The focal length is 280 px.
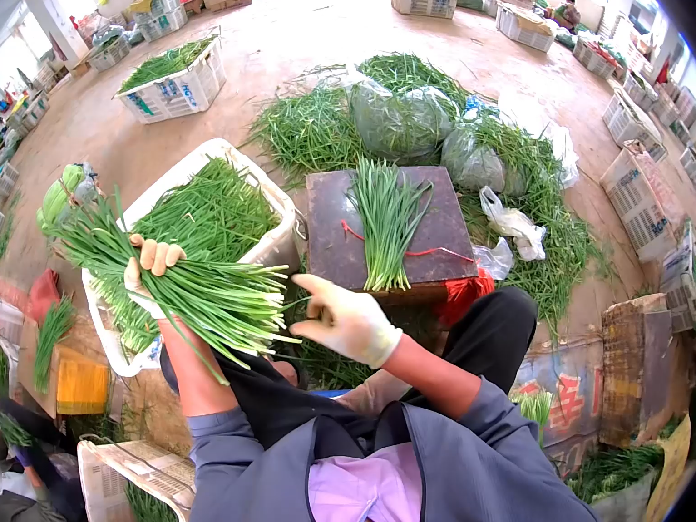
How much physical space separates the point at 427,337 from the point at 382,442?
0.54 m

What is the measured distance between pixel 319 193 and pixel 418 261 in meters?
0.34

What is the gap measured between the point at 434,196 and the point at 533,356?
0.73m

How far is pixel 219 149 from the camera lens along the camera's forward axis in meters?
0.77

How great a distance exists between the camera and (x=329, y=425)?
38.2 centimetres

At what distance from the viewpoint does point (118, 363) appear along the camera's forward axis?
525 millimetres

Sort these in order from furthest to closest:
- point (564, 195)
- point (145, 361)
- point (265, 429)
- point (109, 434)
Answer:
1. point (564, 195)
2. point (109, 434)
3. point (145, 361)
4. point (265, 429)

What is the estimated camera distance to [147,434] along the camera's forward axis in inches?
29.03

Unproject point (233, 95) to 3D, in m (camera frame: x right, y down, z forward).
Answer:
(-0.679, -1.030, 1.388)

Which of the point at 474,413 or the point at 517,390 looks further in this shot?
the point at 517,390

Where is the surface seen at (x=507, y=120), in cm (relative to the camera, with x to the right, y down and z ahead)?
(82.9, -71.3, 112.3)

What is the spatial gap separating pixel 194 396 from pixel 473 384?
16.62 inches

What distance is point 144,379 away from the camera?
2.744 ft

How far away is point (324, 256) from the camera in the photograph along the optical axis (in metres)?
0.71

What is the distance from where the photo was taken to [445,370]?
0.36 metres

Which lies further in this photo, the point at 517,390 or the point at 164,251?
the point at 517,390

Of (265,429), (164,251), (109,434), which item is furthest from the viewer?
(109,434)

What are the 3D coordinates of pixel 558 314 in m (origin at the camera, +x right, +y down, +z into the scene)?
(0.864, 0.208, 0.882)

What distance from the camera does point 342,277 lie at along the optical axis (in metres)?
0.69

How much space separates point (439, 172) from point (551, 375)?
895 mm

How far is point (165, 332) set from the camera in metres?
0.36

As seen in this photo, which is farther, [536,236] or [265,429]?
[536,236]

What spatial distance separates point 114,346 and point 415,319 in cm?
93.3
